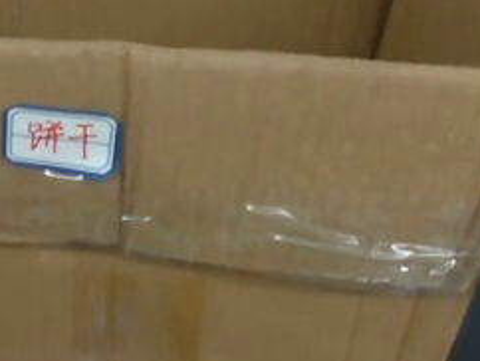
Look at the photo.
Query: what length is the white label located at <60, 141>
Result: 3.7 cm, roughly.
